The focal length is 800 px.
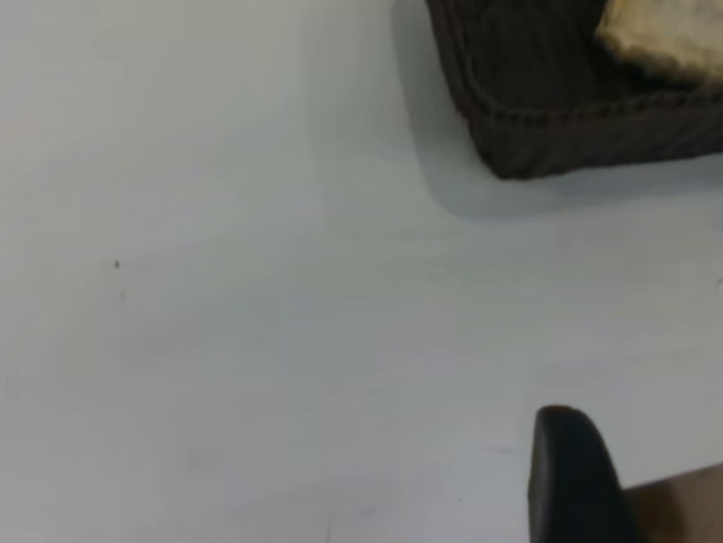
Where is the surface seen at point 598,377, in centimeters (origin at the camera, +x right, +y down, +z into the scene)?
(14.1, 6.3, 47.6)

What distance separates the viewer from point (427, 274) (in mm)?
503

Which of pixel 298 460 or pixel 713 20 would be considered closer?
pixel 298 460

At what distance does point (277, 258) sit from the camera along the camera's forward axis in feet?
1.665

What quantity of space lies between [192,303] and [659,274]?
290mm

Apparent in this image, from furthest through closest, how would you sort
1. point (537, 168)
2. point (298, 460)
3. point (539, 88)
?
point (539, 88) > point (537, 168) > point (298, 460)

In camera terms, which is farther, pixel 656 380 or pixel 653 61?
pixel 653 61

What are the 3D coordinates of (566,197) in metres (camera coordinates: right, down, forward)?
(0.134, -0.049, 0.524)

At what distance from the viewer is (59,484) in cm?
45.3

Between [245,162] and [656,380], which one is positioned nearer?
[656,380]

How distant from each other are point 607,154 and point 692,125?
0.054m

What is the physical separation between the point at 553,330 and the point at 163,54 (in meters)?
0.326

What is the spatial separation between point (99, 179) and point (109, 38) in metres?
0.112

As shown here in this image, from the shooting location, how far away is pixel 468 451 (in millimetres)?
458

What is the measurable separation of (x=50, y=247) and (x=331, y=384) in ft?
0.647

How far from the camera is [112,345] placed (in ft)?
1.593

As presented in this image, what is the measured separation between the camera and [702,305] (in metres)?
0.494

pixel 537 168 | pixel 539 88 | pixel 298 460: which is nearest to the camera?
pixel 298 460

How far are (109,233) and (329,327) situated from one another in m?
0.153

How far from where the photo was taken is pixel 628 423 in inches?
18.29

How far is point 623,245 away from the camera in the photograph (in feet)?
1.674

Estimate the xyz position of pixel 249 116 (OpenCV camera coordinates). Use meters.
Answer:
(-0.076, -0.105, 0.550)

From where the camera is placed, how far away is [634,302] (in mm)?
495
